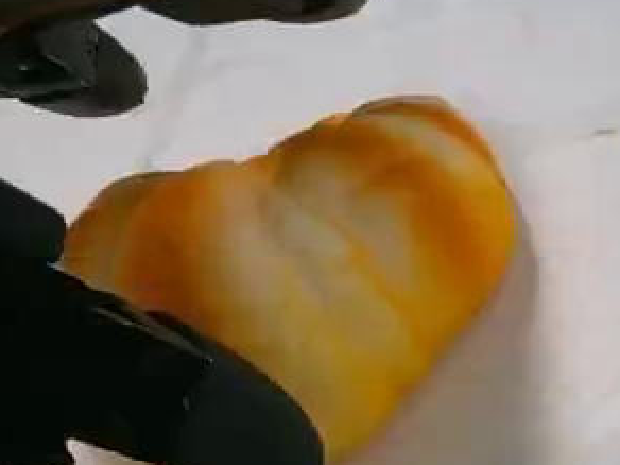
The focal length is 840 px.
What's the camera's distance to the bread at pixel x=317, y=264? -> 5.5 inches.
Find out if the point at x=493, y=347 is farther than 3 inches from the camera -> Yes.
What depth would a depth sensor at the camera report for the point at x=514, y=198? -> 7.7 inches.
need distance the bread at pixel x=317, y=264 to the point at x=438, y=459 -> 1.7 inches.
